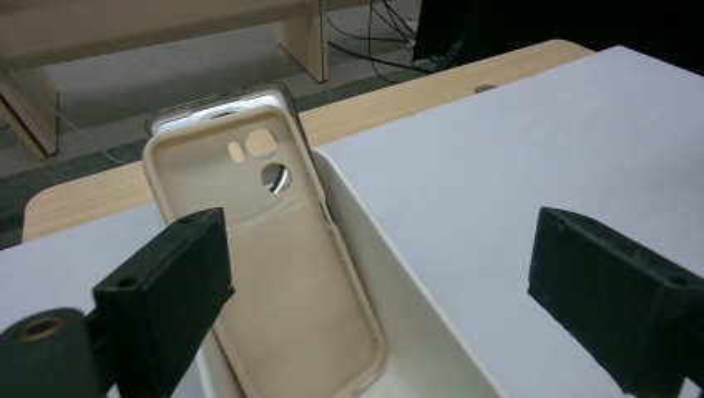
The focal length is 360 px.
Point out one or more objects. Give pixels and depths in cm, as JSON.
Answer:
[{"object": "beige phone case", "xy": [274, 274], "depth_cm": 20.2}]

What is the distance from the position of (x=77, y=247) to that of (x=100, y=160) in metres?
1.319

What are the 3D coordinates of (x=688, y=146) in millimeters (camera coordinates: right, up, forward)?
(357, 56, 379)

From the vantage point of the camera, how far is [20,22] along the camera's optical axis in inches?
44.34

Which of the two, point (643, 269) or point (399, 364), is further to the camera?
point (399, 364)

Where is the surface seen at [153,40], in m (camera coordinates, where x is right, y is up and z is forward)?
(-0.741, 0.598, 1.342)

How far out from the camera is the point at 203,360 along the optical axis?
139 millimetres

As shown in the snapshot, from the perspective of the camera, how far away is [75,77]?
179.9 centimetres

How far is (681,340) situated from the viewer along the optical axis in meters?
0.063

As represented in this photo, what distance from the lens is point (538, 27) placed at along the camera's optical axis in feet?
3.970

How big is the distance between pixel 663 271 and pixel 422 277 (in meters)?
0.207

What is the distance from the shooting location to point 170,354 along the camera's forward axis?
6.9 centimetres

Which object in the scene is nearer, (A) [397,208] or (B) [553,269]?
(B) [553,269]

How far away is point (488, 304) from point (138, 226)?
28.6 cm

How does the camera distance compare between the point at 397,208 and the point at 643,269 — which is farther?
the point at 397,208

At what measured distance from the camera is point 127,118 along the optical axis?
1554 mm

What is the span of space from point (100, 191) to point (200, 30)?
1.269 m

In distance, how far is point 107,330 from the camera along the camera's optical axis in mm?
62
